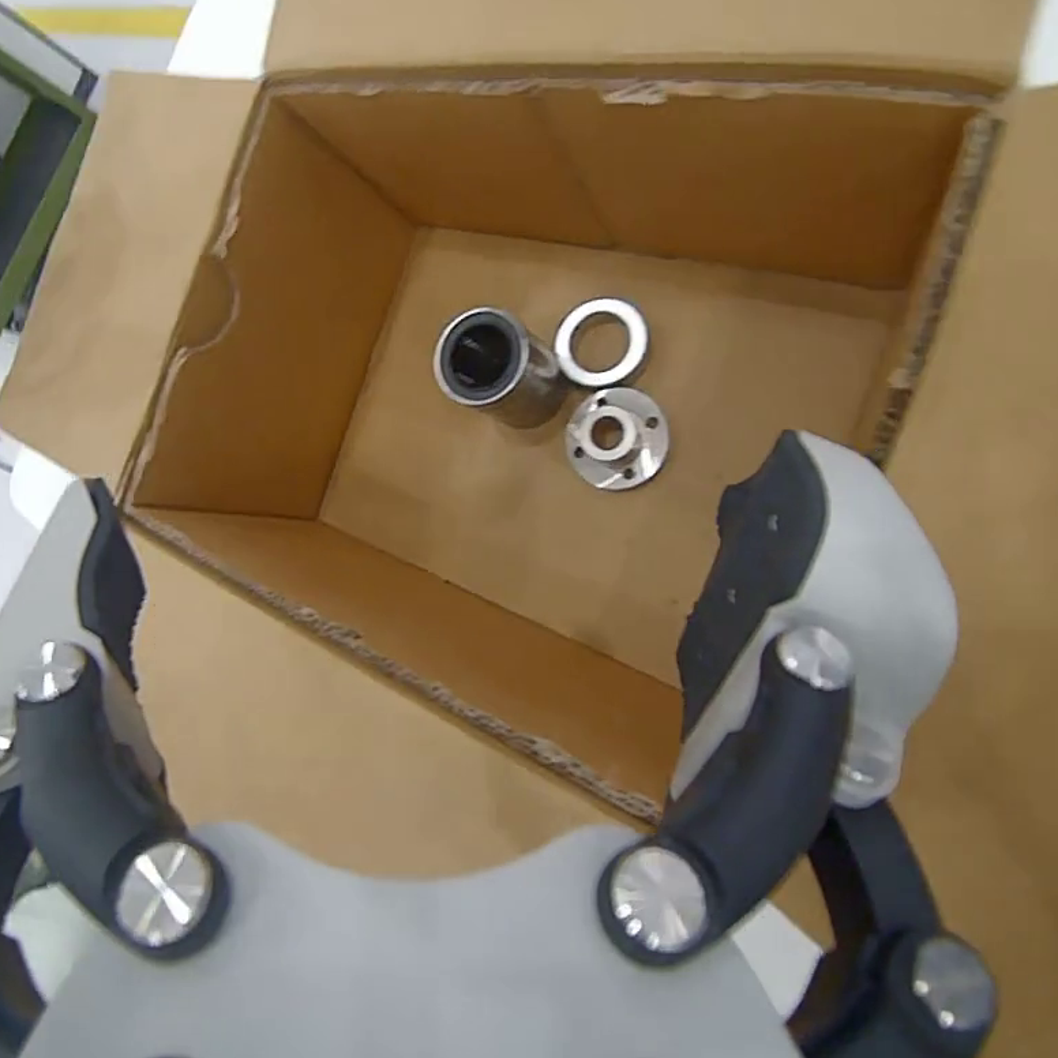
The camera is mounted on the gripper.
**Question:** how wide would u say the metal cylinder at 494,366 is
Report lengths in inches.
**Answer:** I'd put it at 1.9 in.

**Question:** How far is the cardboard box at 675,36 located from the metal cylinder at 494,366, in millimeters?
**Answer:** approx 174 mm

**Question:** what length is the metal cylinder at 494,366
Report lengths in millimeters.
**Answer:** It's 77 mm long.

